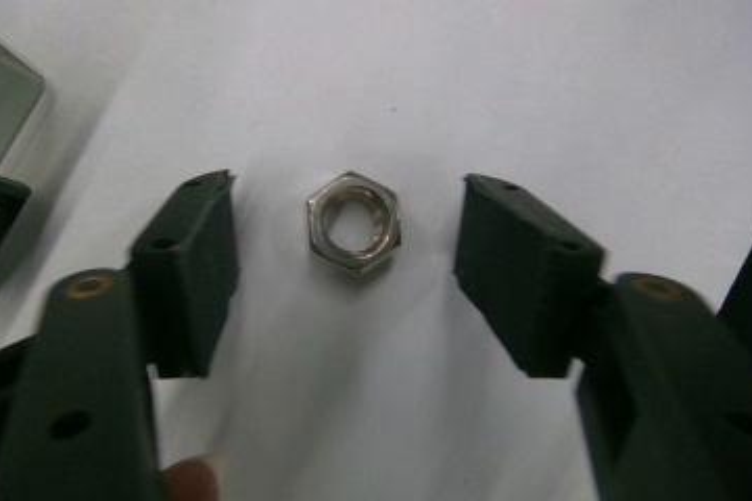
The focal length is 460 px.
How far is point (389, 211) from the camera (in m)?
0.100
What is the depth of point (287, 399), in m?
0.111
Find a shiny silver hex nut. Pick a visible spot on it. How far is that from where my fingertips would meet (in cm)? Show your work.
Where the fingertips would meet: pixel (341, 231), depth ≈ 10.8 cm
Shiny silver hex nut: pixel (349, 188), depth ≈ 10.0 cm
Ahead = object depth − fingertip depth = 10.0 − 10.8 = -0.8 cm
Right of the fingertips ≈ 0.1 cm
Down from the fingertips ≈ -0.9 cm
Total distance = √(ahead² + right² + down²) = √((-0.8)² + 0.1² + (-0.9)²) = 1.2 cm
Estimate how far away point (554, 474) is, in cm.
11.5
